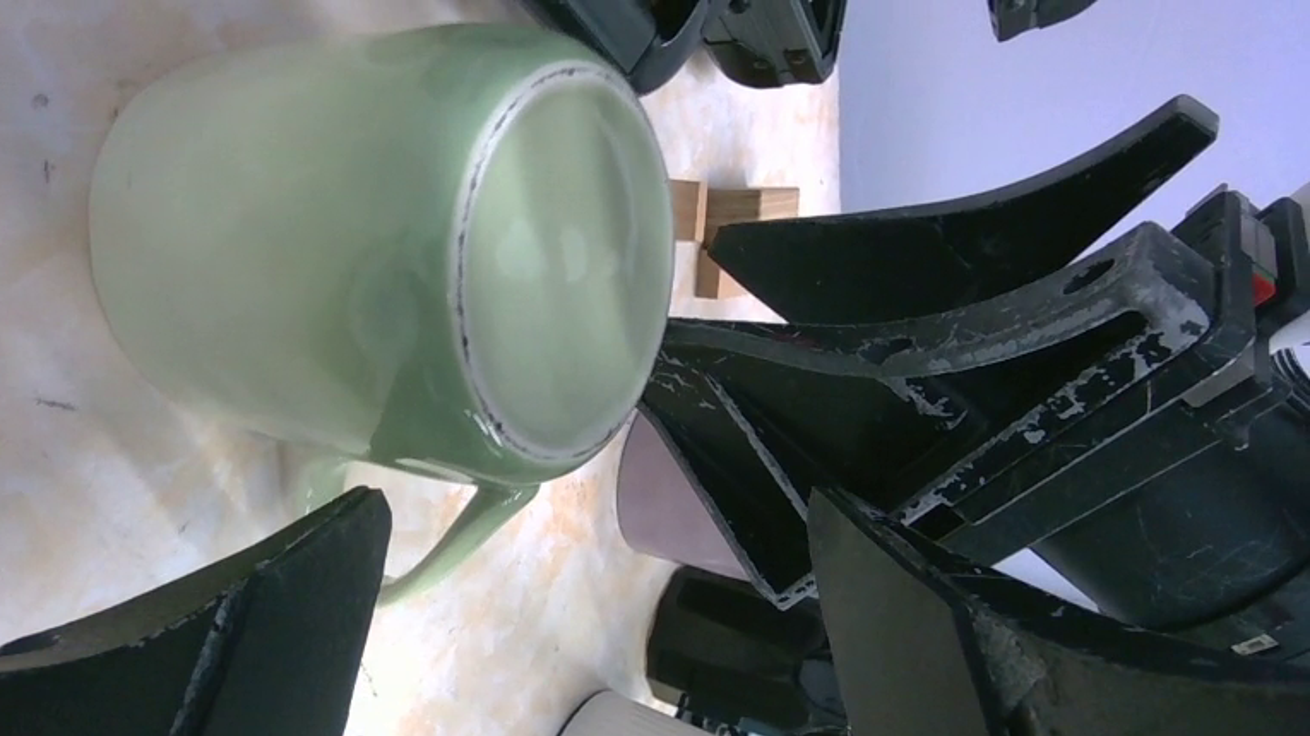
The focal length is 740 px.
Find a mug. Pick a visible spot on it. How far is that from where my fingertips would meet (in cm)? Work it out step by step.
Where the fingertips would meet: pixel (596, 507), depth ≈ 14.9 cm
Mug: pixel (384, 235), depth ≈ 11.1 cm
Ahead = object depth − fingertip depth = 11.1 − 14.9 = -3.8 cm
Right of the fingertips ≈ -3.2 cm
Down from the fingertips ≈ -4.6 cm
Straight-line distance = √(ahead² + right² + down²) = √((-3.8)² + (-3.2)² + (-4.6)²) = 6.8 cm
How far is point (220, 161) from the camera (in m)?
0.124
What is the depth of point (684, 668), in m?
0.394
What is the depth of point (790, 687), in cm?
37.0
